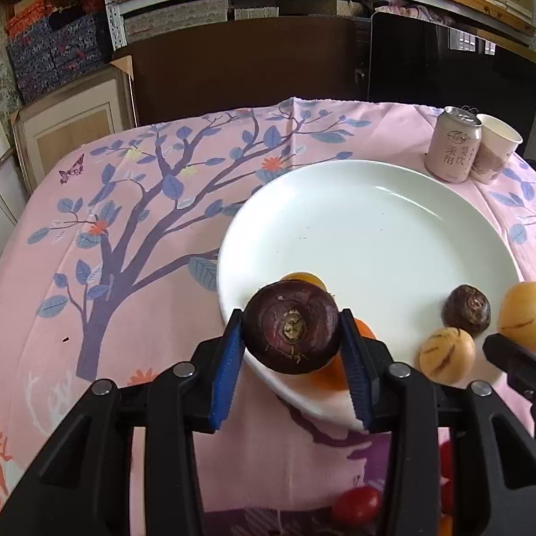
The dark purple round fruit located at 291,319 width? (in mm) 38 millimetres
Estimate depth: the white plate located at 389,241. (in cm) 25.4 centimetres
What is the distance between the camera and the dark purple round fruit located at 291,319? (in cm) 10.9 centimetres
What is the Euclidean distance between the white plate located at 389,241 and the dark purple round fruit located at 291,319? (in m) 0.176 metres
